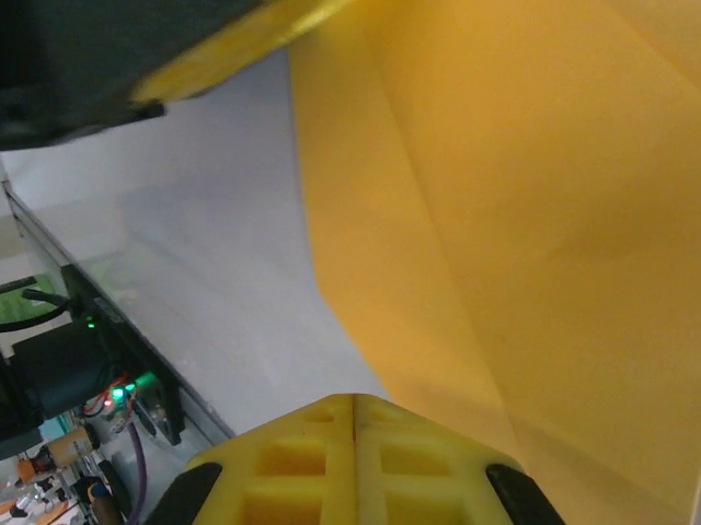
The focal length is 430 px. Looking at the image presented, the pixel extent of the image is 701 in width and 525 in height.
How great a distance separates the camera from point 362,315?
0.127 metres

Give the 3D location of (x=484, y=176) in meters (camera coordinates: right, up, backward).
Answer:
(0.027, 0.017, -0.085)

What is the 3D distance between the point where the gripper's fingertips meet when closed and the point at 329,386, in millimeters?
61

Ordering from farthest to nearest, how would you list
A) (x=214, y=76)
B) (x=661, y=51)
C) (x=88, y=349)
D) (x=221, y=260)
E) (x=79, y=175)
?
1. (x=88, y=349)
2. (x=79, y=175)
3. (x=221, y=260)
4. (x=214, y=76)
5. (x=661, y=51)

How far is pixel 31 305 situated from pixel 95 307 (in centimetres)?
17.1

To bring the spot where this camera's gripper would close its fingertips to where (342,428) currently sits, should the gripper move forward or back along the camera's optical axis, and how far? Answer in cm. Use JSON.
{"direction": "back", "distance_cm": 1.9}

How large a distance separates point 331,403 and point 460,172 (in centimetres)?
5.4

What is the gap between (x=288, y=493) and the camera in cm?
5.8

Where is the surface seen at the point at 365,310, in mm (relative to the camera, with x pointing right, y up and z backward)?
(5, -14, -124)

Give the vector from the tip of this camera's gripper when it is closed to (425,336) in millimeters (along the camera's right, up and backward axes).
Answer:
(19, 15, -18)

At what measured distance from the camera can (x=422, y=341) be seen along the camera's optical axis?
0.113 metres

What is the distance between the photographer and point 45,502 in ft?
11.138

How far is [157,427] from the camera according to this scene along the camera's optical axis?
329 millimetres

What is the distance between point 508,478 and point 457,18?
0.078 metres

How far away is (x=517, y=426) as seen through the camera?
10.0cm

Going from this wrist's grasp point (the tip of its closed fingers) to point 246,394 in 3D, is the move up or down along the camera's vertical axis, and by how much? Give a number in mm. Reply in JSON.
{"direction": "down", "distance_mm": 30}

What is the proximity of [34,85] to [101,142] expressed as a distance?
0.199 m

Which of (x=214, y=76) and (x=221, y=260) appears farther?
(x=221, y=260)

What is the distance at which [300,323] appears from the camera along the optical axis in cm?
15.2

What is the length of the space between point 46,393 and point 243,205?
0.251m

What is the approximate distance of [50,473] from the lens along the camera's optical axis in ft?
2.065

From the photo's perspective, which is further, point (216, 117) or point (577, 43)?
point (216, 117)

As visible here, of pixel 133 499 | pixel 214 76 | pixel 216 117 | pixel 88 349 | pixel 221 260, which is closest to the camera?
pixel 214 76

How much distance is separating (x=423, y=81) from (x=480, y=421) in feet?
0.269

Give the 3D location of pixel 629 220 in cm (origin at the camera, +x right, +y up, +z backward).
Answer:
(4.6, 0.7, -7.0)

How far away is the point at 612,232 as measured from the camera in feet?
0.238

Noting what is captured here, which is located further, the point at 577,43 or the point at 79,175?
the point at 79,175
